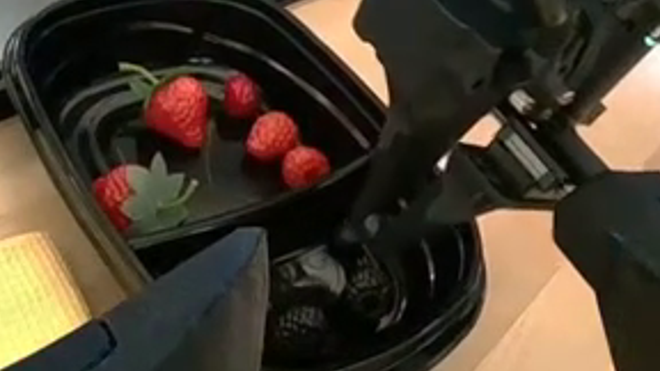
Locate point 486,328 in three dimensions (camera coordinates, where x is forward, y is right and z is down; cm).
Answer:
(35.6, 7.5, 6.8)

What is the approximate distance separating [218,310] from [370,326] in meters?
0.245

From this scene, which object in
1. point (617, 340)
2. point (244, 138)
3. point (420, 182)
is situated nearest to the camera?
point (617, 340)

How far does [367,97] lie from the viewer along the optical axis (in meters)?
0.367

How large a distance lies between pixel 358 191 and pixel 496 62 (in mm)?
146

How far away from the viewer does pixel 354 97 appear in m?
0.372

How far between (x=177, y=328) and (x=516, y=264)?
0.336m

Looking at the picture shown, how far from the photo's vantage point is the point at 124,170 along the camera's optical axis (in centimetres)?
32.7

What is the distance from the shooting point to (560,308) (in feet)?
1.245

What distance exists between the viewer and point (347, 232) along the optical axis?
0.348m

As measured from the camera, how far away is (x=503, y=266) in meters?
0.387

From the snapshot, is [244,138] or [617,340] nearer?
[617,340]

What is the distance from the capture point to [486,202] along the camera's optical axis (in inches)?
10.83

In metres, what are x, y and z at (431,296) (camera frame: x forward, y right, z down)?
(0.323, 0.044, 0.048)

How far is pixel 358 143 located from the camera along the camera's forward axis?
1.220 ft

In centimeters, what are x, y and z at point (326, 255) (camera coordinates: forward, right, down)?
(34.3, -0.1, 3.1)

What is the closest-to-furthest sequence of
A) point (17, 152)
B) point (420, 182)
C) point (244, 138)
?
point (420, 182)
point (17, 152)
point (244, 138)

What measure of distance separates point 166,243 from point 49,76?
0.114m

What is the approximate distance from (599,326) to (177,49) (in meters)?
0.262

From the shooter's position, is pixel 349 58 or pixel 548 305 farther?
pixel 349 58

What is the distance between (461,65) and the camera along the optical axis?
8.78 inches

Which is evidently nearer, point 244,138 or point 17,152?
point 17,152

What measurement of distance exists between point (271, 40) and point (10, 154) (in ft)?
0.466
